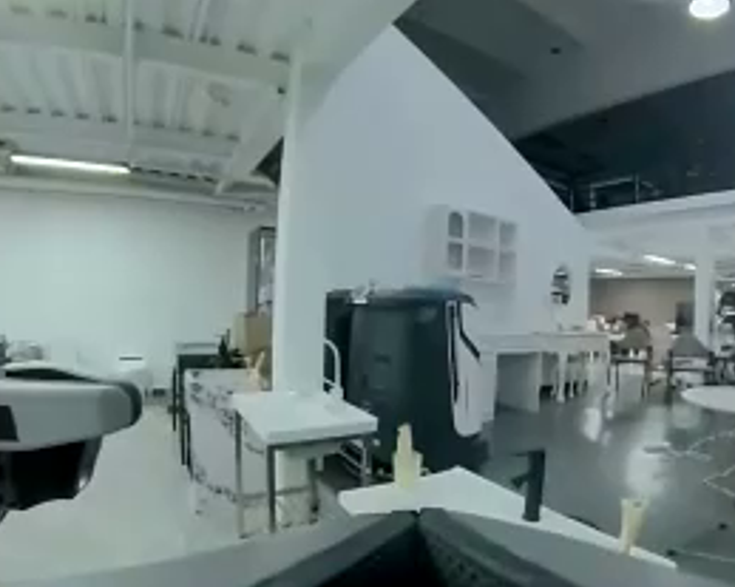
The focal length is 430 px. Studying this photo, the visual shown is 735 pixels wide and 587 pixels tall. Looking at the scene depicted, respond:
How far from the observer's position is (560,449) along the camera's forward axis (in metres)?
2.799

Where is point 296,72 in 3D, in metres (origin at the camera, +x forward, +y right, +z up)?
(2.474, -0.455, 1.350)

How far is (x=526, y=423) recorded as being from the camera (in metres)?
3.534

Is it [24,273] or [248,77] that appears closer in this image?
[248,77]

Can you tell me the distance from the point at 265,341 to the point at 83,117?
285.0cm

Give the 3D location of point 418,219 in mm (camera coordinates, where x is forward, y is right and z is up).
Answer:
(3826, 456, 671)

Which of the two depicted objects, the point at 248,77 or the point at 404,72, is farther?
the point at 404,72

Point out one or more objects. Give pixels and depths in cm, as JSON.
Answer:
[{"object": "cup", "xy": [628, 523], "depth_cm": 54.9}]

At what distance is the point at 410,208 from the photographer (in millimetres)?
3787

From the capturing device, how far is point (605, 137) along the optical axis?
25.692 feet

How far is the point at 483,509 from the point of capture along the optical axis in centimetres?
102.3

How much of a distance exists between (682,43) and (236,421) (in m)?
8.049

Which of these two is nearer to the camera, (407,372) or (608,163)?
(407,372)

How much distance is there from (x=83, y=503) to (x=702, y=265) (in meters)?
7.685

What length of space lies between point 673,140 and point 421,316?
7.451 m

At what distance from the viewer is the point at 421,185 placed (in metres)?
3.854

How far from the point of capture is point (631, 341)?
4.967 m

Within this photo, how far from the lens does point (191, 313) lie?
18.242 feet
